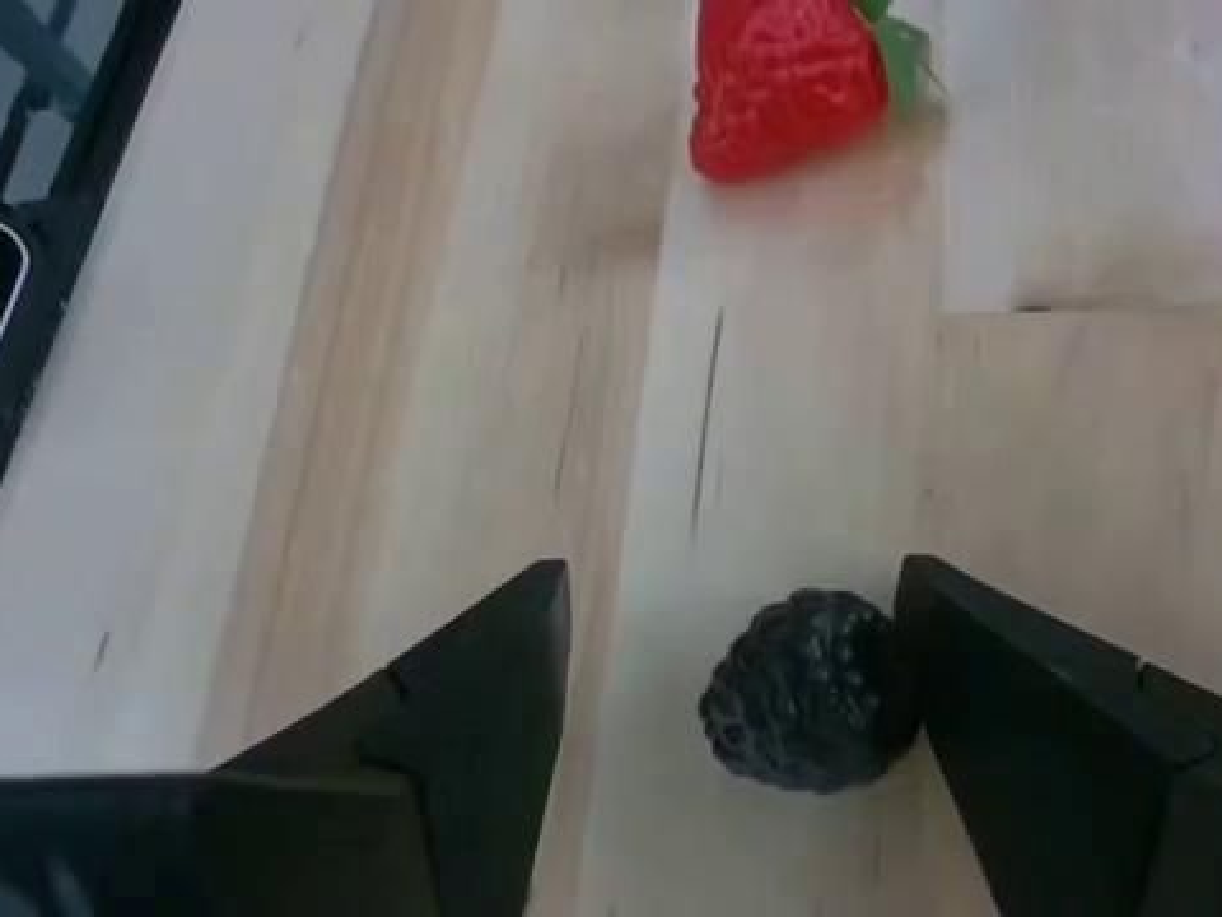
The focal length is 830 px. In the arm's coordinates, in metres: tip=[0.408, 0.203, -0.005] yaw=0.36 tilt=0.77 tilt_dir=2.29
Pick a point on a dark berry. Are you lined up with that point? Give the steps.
Dark berry: pixel (810, 689)
Spot straight below the gripper: (763, 596)
Offset right in the image ≈ 0.007 m
Offset up in the image ≈ -0.012 m
Image right, in the arm's axes = (cos(yaw), sin(yaw)) = (cos(0.36), sin(0.36)) = (0.936, 0.352)
Image up, in the arm's axes = (-sin(yaw), cos(yaw)) = (-0.352, 0.936)
Move = offset right × image right + offset up × image up = 0.007 × (0.936, 0.352) + (-0.012) × (-0.352, 0.936) = (0.011, -0.009) m
Goal = tip + move = (0.408, 0.203) + (0.011, -0.009) = (0.419, 0.194) m
Length of the move = √(0.011² + (-0.009)²) = 0.014 m
Lined up (within 0.02 m)? 0.014 < 0.02, so yes
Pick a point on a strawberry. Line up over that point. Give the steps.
Strawberry: pixel (790, 82)
Spot straight below the gripper: (763, 596)
Offset right in the image ≈ 0.009 m
Offset up in the image ≈ 0.074 m
Image right, in the arm's axes = (cos(yaw), sin(yaw)) = (cos(0.36), sin(0.36)) = (0.936, 0.352)
Image up, in the arm's axes = (-sin(yaw), cos(yaw)) = (-0.352, 0.936)
Move = offset right × image right + offset up × image up = 0.009 × (0.936, 0.352) + 0.074 × (-0.352, 0.936) = (-0.018, 0.072) m
Goal = tip + move = (0.408, 0.203) + (-0.018, 0.072) = (0.390, 0.275) m
Length of the move = √((-0.018)² + 0.072²) = 0.074 m
Lined up to begin with (within 0.02 m)? 0.074 ≥ 0.02, so no
